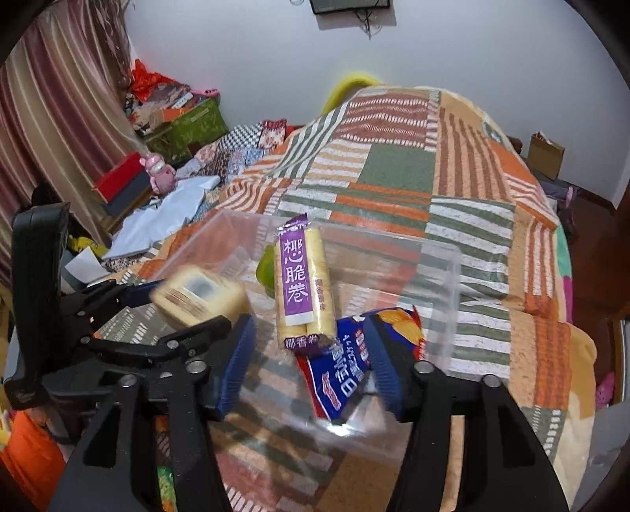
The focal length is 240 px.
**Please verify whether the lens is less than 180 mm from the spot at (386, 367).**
Yep.

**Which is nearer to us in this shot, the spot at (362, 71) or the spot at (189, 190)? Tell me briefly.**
Should be the spot at (189, 190).

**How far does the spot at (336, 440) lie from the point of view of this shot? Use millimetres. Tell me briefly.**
Approximately 148 mm.

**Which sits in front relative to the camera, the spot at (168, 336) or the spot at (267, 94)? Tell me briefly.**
The spot at (168, 336).

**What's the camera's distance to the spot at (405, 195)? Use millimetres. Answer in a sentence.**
It's 295 mm away.

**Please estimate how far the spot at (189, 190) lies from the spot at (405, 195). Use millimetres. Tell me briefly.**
Estimated: 773 mm.

